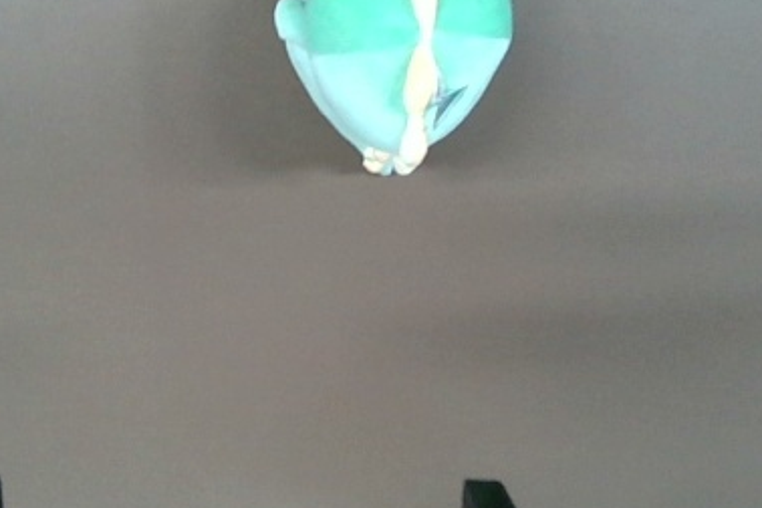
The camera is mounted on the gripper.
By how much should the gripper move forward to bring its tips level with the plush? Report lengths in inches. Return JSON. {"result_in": 8.2}
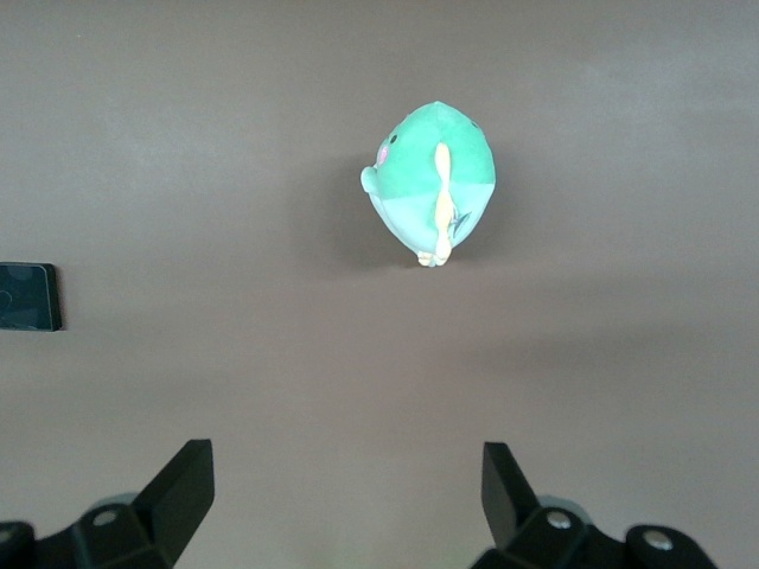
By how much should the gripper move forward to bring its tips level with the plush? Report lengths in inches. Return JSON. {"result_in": 8.6}
